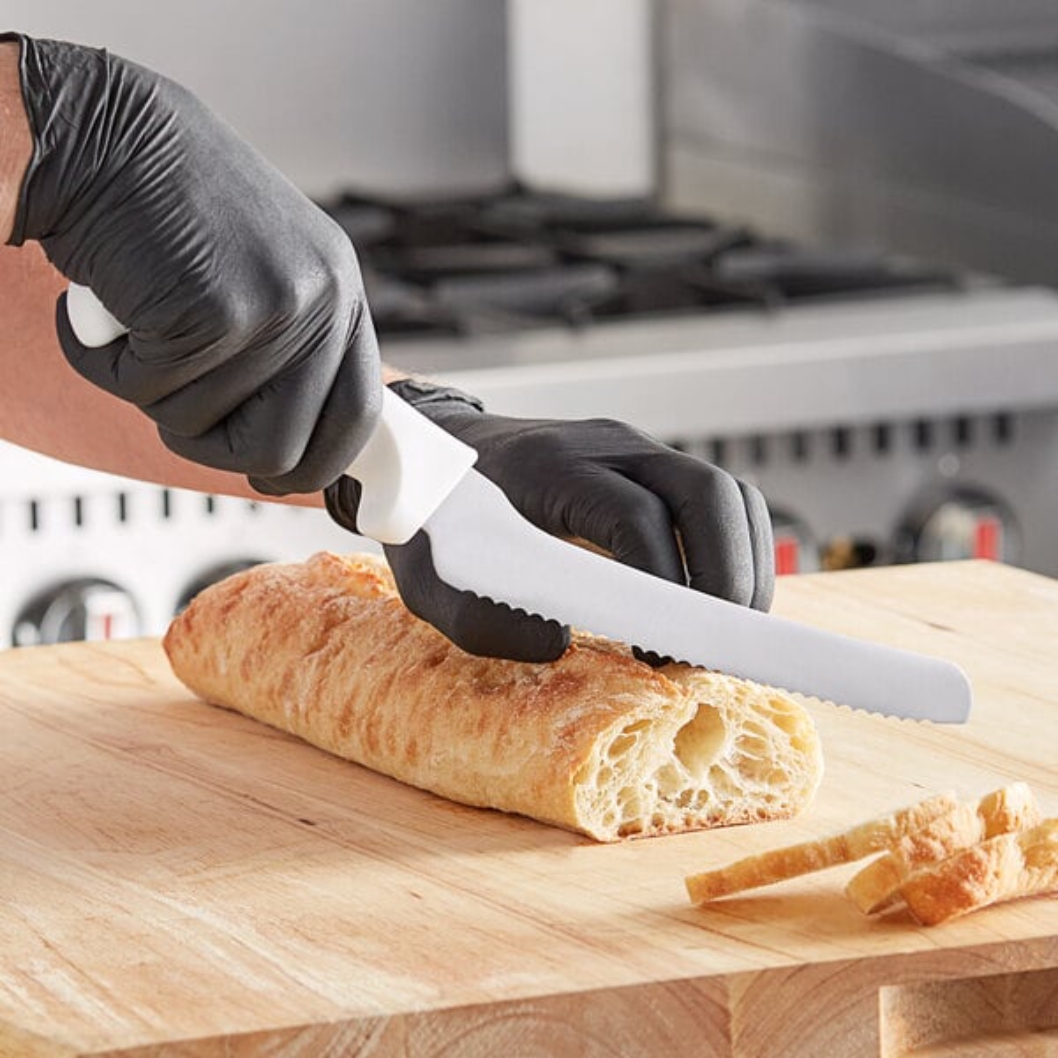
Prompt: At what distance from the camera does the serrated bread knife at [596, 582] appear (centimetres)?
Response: 126.4

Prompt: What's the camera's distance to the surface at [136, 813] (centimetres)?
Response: 133.0

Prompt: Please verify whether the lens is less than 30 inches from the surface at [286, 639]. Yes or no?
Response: no

